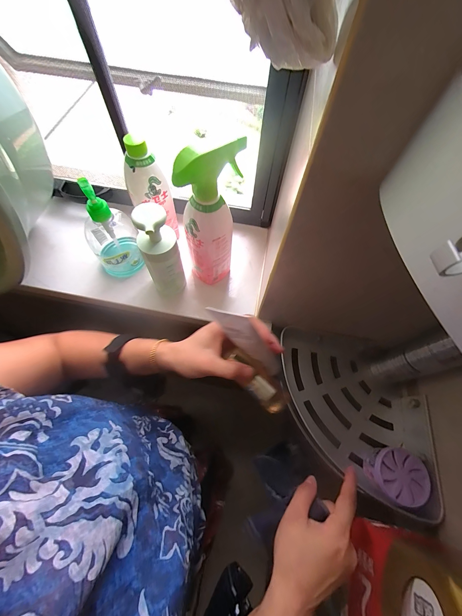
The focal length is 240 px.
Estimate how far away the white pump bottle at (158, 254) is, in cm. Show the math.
Opposite edges: (148, 202), (169, 296)
Real size ≈ 14.8 cm
Apparent size = sqrt((169 - 148)^2 + (296 - 202)^2) = 96 px
Depth = focal length * real size / apparent size = 240 * 14.8 / 96 = 37.0 cm
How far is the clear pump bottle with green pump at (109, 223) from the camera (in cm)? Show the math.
Opposite edges: (80, 177), (132, 276)
Real size ≈ 18.6 cm
Apparent size = sqrt((132 - 80)^2 + (276 - 177)^2) = 112 px
Depth = focal length * real size / apparent size = 240 * 18.6 / 112 = 39.9 cm
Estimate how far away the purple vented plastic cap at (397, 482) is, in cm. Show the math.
Opposite edges: (374, 452), (426, 504)
Real size ≈ 10.8 cm
Apparent size = sqrt((426 - 374)^2 + (504 - 452)^2) = 74 px
Depth = focal length * real size / apparent size = 240 * 10.8 / 74 = 35.0 cm
